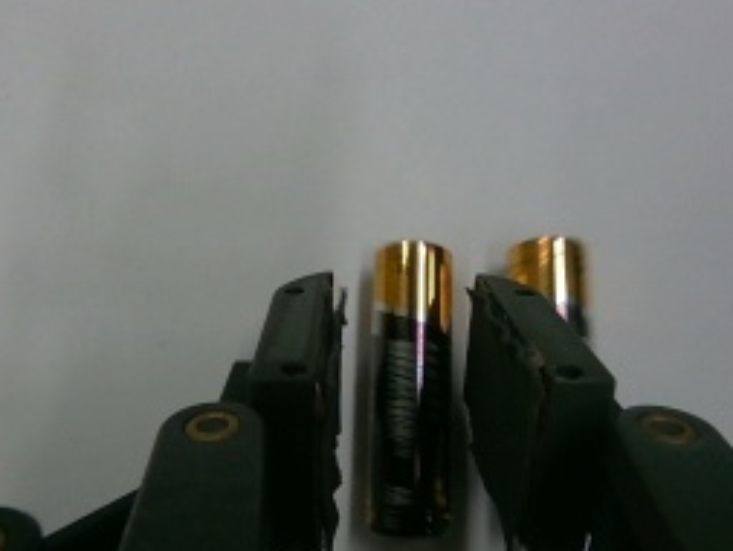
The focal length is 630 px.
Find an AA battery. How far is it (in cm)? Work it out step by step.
Position in the image: (409, 395)
Edge pixels: (408, 535), (413, 242)
Size in pixels = √((413 - 408)² + (535 - 242)²) = 293 px
Physical size ≈ 4.4 cm
Distance = focal length × physical size / size in pixels = 630 × 4.4 / 293 = 9.5 cm
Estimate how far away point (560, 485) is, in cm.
7.2
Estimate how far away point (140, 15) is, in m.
0.139
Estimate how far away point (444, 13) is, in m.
0.138
